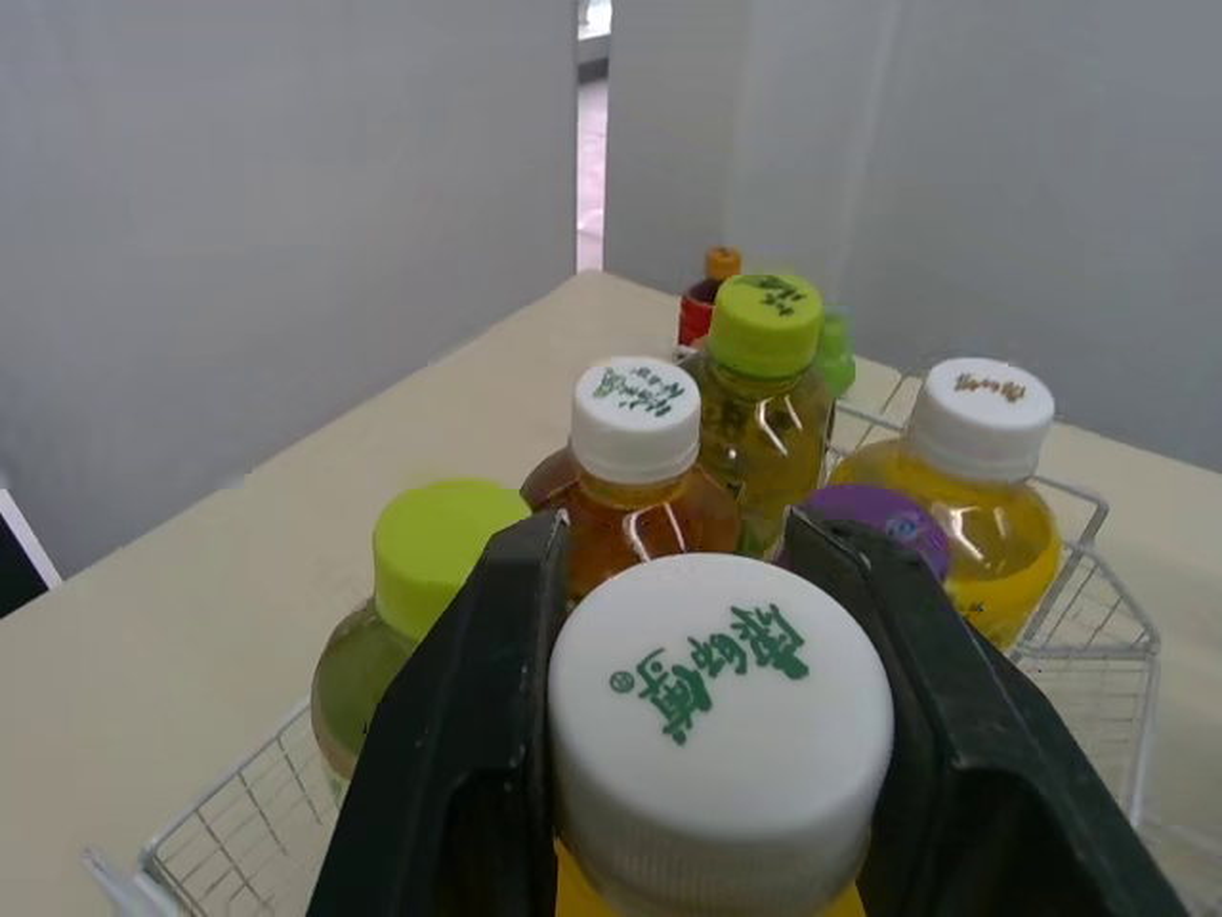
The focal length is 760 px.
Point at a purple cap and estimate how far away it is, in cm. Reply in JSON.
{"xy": [875, 507], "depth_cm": 15.6}
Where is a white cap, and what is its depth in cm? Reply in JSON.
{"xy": [718, 696], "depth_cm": 6.6}
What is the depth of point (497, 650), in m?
0.067
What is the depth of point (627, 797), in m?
0.061
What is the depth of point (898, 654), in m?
0.067
